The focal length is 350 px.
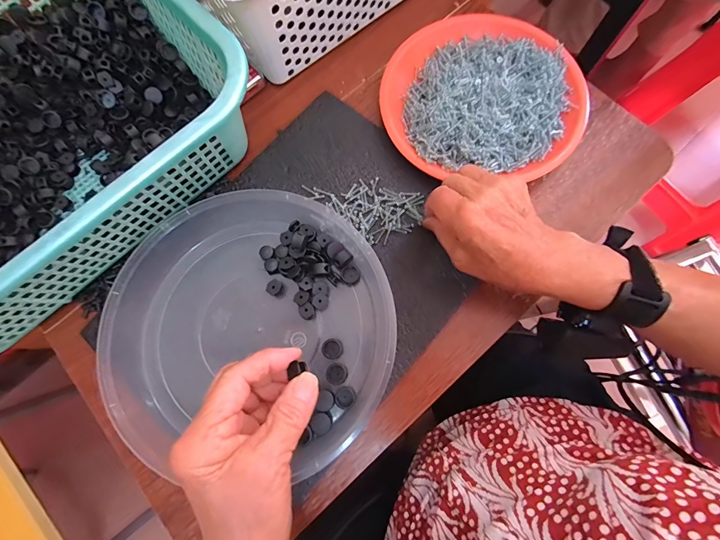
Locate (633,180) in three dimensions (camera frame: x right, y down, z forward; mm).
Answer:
(270, -89, 343)

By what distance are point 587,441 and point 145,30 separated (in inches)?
22.44

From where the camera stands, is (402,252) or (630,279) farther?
(402,252)

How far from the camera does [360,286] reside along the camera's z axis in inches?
12.44

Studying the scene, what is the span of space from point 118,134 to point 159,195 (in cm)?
11.3

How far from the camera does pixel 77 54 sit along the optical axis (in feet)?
1.091

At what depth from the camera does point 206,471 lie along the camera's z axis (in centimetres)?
17.5

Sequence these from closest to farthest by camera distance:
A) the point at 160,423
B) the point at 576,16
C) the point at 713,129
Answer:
the point at 160,423
the point at 576,16
the point at 713,129

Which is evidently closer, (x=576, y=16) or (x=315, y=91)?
(x=315, y=91)

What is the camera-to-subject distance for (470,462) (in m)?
0.315

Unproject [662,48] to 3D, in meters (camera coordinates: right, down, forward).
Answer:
(0.678, -0.497, 0.777)

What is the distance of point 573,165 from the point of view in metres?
0.339

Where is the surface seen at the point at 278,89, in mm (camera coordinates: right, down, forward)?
(-91, -200, 385)

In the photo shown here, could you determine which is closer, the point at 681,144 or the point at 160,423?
the point at 160,423

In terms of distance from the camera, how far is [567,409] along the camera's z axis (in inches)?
13.32

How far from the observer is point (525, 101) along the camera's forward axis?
334mm

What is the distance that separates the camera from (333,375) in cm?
29.0

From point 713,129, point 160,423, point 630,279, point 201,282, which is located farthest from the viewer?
point 713,129

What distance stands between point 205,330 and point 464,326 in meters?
0.231

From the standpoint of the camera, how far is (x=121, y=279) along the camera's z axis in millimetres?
296

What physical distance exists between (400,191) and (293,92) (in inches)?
6.88

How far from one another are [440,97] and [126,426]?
0.390m

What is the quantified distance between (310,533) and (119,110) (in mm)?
499
